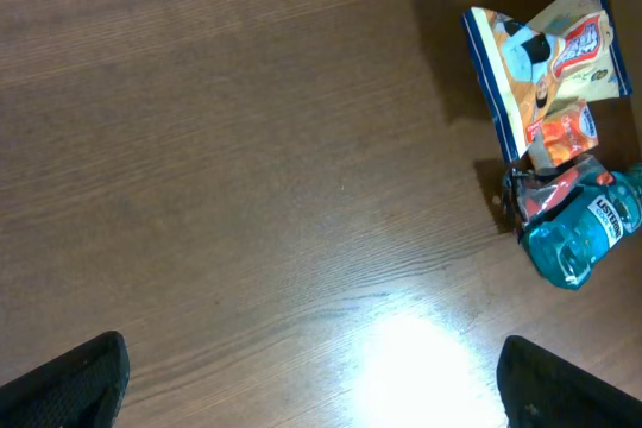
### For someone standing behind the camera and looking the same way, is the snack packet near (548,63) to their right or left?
Right

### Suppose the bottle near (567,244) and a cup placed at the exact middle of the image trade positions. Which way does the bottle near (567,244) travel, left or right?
Left

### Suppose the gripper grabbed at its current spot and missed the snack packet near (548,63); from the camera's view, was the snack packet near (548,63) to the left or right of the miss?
Right

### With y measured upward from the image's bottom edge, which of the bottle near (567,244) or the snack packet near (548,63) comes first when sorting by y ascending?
The bottle

